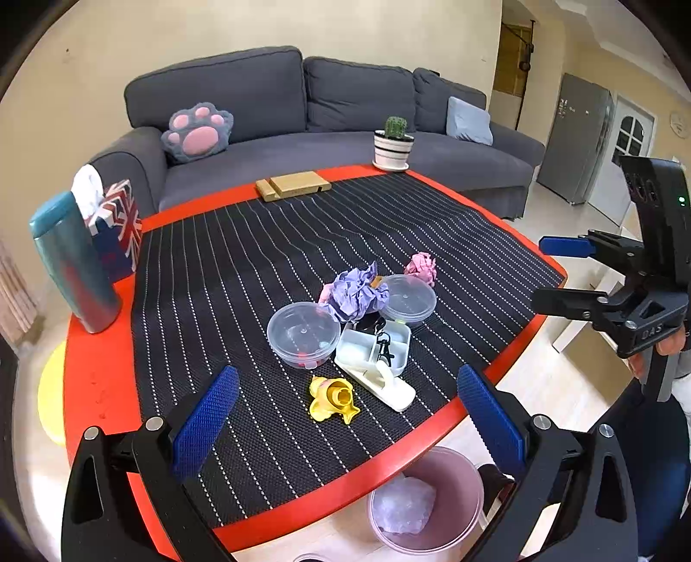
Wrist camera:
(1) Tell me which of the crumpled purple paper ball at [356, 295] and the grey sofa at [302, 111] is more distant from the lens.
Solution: grey sofa
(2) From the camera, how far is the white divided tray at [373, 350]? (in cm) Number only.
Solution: 20.9
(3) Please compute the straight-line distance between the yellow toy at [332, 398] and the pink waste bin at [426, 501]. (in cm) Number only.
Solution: 51.8
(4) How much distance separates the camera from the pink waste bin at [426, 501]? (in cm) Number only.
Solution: 44.5
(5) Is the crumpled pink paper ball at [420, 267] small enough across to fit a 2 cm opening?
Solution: no
